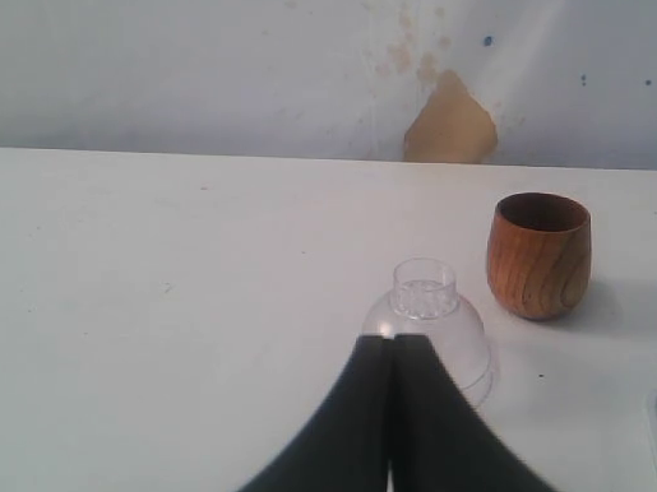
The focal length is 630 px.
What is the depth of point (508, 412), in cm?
38.2
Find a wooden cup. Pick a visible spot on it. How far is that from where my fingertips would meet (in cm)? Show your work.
Where the fingertips would meet: at (391, 369), depth ~ 12.0 cm
Wooden cup: at (538, 261), depth ~ 43.7 cm
Ahead = object depth - fingertip depth = 43.7 - 12.0 = 31.7 cm
Right of the fingertips ~ 10.7 cm
Down from the fingertips ~ 0.9 cm
Distance = sqrt(ahead**2 + right**2 + down**2) = sqrt(31.7**2 + 10.7**2 + 0.9**2) = 33.5 cm
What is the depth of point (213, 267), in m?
0.54
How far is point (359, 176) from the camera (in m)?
0.73
